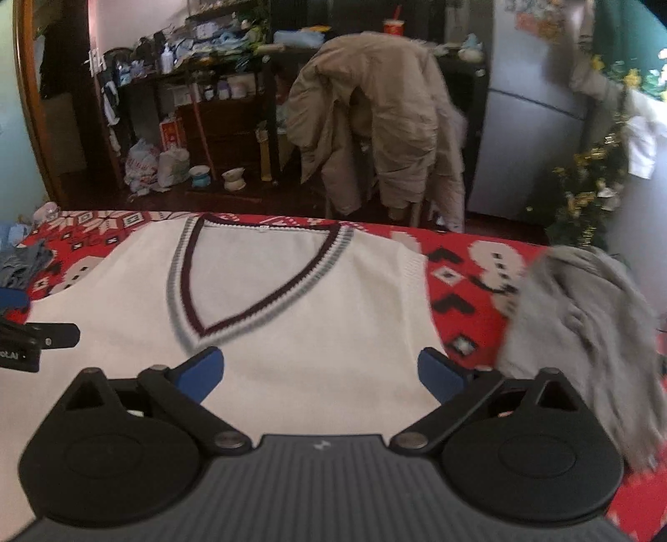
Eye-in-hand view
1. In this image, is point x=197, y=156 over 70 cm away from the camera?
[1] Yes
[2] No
[1] Yes
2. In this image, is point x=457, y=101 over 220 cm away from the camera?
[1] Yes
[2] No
[2] No
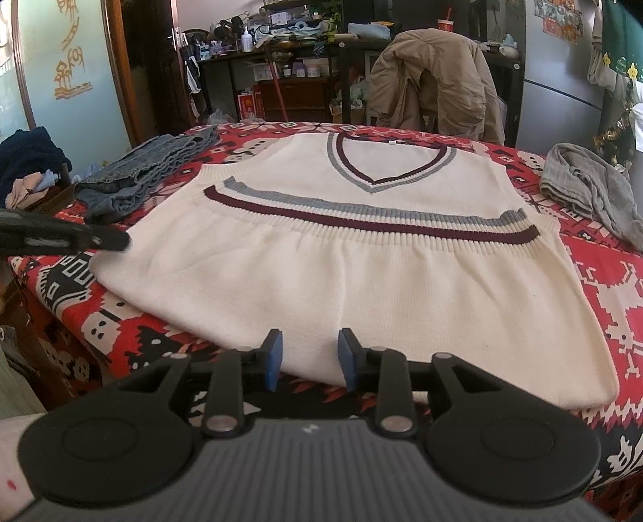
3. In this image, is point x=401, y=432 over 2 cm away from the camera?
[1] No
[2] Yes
[2] Yes
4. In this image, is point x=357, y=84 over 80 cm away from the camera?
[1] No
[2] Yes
[2] Yes
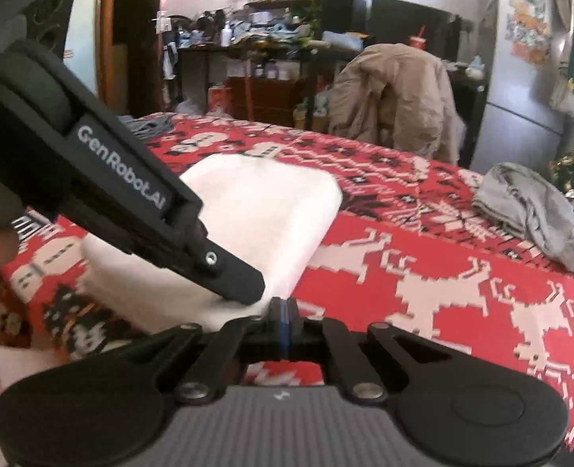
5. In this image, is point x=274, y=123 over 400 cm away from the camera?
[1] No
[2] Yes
[1] No
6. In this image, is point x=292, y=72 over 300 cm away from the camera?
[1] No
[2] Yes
[1] No
